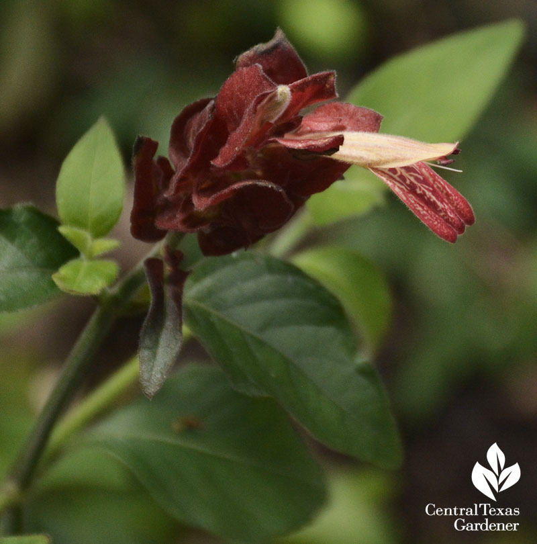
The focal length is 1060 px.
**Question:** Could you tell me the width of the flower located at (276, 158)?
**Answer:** ~2.9 centimetres.

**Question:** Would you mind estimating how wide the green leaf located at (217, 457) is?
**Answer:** ~2.6 centimetres.

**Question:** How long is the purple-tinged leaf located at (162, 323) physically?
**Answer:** ~2.1 centimetres.

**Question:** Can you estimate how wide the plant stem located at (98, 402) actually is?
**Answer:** ~0.4 centimetres.

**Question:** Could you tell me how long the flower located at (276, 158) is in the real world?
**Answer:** ~4.7 centimetres.

